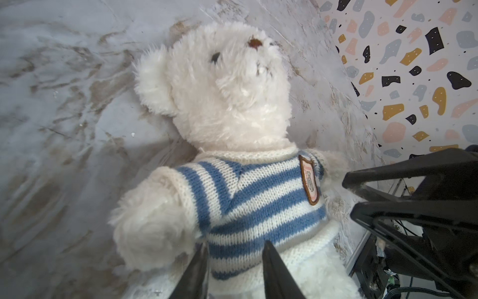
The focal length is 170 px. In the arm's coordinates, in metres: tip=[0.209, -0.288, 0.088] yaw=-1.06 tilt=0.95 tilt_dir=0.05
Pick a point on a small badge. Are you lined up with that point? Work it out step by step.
Small badge: at (306, 164)
Going straight down, the gripper lands at: (220, 250)
Gap right in the picture ≈ 0.065 m
Gap up in the picture ≈ 0.058 m
Picture right, in the arm's axes = (cos(yaw), sin(yaw)) = (cos(-1.06), sin(-1.06)) = (0.489, -0.872)
Picture up, in the arm's axes = (-sin(yaw), cos(yaw)) = (0.872, 0.489)
Move = gap right × picture right + gap up × picture up = 0.065 × (0.489, -0.872) + 0.058 × (0.872, 0.489) = (0.082, -0.028) m
Target = tip + move = (0.209, -0.288) + (0.082, -0.028) = (0.291, -0.316) m
Length of the move = √(0.082² + (-0.028)²) = 0.087 m
Lined up (within 0.02 m)? 0.087 ≥ 0.02, so no
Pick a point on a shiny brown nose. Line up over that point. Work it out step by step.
Shiny brown nose: at (254, 42)
Going straight down, the gripper lands at: (220, 250)
Gap right in the picture ≈ 0.007 m
Gap up in the picture ≈ 0.138 m
Picture right, in the arm's axes = (cos(yaw), sin(yaw)) = (cos(-1.06), sin(-1.06)) = (0.489, -0.872)
Picture up, in the arm's axes = (-sin(yaw), cos(yaw)) = (0.872, 0.489)
Move = gap right × picture right + gap up × picture up = 0.007 × (0.489, -0.872) + 0.138 × (0.872, 0.489) = (0.124, 0.061) m
Target = tip + move = (0.209, -0.288) + (0.124, 0.061) = (0.333, -0.227) m
Length of the move = √(0.124² + 0.061²) = 0.138 m
Lined up before moving (within 0.02 m)? 0.138 ≥ 0.02, so no
